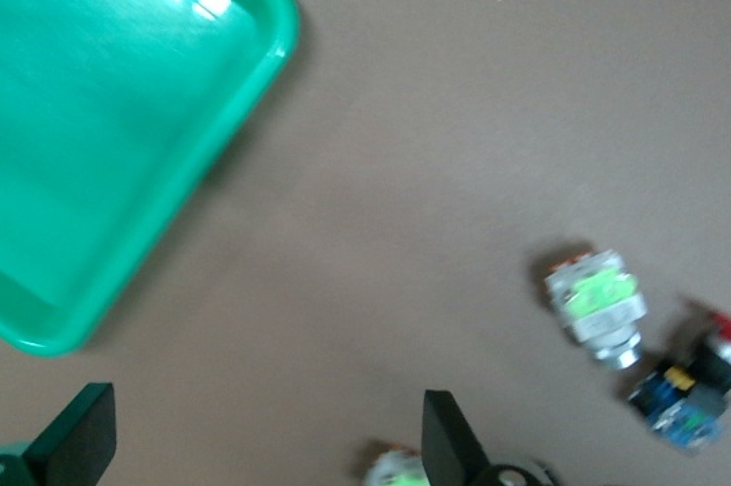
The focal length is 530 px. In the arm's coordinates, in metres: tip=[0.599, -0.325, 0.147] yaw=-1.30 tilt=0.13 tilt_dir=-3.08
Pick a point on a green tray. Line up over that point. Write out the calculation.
Green tray: at (72, 46)
Where the gripper would land: (292, 271)
Gap right in the picture ≈ -0.116 m
Gap up in the picture ≈ 0.131 m
Picture right, in the arm's axes = (cos(yaw), sin(yaw)) = (cos(-1.30), sin(-1.30)) = (0.267, -0.964)
Picture up, in the arm's axes = (-sin(yaw), cos(yaw)) = (0.964, 0.267)
Move = gap right × picture right + gap up × picture up = -0.116 × (0.267, -0.964) + 0.131 × (0.964, 0.267) = (0.095, 0.147) m
Target = tip + move = (0.599, -0.325) + (0.095, 0.147) = (0.694, -0.178) m
Distance to move = √(0.095² + 0.147²) = 0.175 m
Lined up before the move (within 0.02 m)? 0.175 ≥ 0.02, so no
